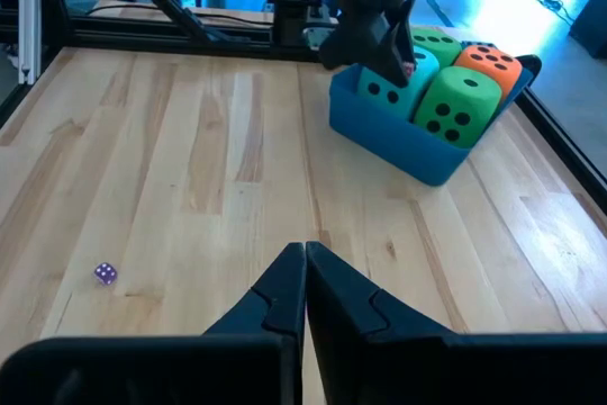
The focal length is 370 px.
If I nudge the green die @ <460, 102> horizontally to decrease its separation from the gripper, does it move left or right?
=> Left
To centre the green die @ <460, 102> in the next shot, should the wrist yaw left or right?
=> Right
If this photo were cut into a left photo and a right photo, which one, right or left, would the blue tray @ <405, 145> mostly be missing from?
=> Left
